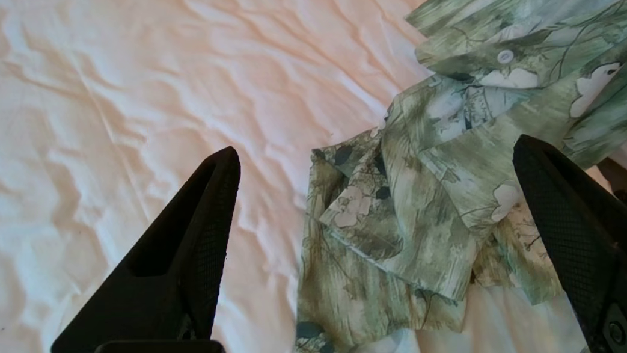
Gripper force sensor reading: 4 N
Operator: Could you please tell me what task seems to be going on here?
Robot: Handling or folding a garment
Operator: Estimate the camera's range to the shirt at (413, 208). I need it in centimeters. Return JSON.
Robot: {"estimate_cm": 38.8}
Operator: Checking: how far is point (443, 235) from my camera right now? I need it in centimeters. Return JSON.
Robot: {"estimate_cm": 38.2}
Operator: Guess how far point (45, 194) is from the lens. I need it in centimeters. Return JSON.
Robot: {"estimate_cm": 38.0}
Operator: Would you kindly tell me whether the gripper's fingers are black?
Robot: Yes, the gripper's fingers are black.
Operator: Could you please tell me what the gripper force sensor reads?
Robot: 4 N
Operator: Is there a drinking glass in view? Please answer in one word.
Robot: No
